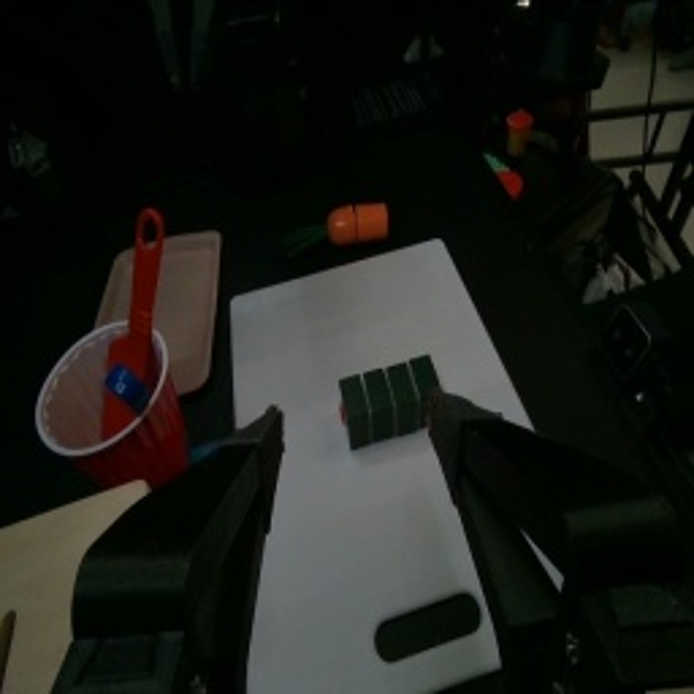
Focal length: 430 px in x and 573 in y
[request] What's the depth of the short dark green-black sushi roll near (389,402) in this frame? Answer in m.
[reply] 0.372 m
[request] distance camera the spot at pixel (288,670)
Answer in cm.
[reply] 30.8 cm
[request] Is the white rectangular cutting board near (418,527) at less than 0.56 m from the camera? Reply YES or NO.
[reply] YES
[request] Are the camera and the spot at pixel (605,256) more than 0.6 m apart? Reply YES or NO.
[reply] YES
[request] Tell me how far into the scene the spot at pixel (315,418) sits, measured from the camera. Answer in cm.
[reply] 41.8 cm
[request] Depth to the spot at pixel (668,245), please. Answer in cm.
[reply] 132.5 cm
